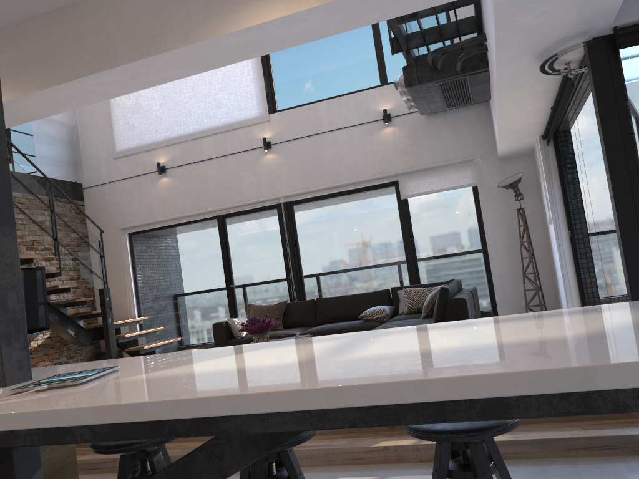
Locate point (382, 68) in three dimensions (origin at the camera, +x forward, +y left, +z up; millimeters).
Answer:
(7278, -833, 2357)

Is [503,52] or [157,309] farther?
[157,309]

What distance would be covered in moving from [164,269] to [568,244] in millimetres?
5545

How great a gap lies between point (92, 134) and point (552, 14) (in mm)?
7564

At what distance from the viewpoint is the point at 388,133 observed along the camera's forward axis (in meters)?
7.19

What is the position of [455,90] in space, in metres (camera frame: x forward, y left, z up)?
(5.10, -1.25, 1.46)

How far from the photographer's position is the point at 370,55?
7.35 metres

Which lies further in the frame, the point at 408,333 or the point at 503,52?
the point at 503,52

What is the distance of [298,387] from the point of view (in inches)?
36.0

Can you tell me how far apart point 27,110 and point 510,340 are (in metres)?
3.46

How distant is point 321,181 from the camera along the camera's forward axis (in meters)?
7.47

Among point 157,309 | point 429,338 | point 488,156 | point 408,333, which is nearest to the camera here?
point 429,338

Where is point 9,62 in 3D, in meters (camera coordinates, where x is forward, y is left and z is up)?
(3.33, 1.87, 1.12)

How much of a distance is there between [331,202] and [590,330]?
6488 millimetres

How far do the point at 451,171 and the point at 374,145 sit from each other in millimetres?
1056

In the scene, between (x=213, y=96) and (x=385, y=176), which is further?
(x=213, y=96)

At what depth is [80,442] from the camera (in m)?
1.04

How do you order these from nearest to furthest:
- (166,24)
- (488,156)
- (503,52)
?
(166,24), (503,52), (488,156)

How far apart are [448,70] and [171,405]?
4423 millimetres

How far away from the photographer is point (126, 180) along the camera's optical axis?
27.7ft

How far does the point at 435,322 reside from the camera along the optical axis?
4807 mm

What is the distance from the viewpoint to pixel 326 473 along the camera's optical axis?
3147mm

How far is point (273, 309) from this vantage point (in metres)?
6.97
